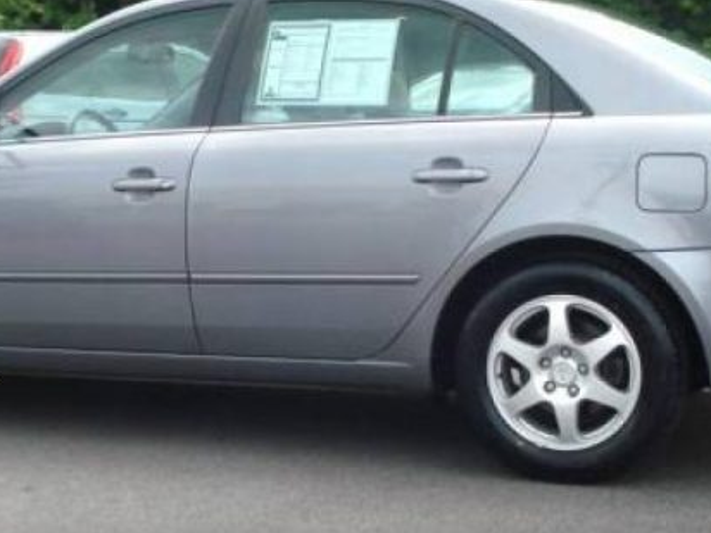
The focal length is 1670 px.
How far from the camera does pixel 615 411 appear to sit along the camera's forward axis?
16.8 feet

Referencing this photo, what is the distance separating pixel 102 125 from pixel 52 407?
1250 mm

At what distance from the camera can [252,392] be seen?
6.78 metres

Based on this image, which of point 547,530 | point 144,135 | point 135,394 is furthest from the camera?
point 135,394

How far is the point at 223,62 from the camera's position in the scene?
5731 millimetres

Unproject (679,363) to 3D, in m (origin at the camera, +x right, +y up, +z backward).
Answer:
(0.97, -0.29, -5.06)

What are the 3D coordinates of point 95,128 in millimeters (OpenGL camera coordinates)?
(-916, 487, -5894)

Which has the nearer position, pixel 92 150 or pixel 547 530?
pixel 547 530

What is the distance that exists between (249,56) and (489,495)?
1715 mm

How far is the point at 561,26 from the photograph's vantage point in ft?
17.7

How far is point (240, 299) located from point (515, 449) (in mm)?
1036

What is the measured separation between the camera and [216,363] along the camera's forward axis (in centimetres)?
563

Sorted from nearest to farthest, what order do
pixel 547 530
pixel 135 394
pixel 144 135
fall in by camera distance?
pixel 547 530
pixel 144 135
pixel 135 394

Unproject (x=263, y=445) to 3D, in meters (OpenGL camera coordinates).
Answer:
(-0.32, -0.63, -5.86)

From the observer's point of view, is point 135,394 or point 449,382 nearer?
point 449,382

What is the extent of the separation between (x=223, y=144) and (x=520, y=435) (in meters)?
1.39

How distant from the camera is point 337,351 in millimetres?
5449

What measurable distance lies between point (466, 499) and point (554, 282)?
72 centimetres

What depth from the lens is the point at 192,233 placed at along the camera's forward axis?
5.56 m

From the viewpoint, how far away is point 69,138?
5.86 metres

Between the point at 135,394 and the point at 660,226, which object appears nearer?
the point at 660,226

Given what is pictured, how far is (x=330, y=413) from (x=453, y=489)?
49.4 inches

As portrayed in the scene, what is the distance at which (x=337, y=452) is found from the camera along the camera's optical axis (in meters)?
5.75
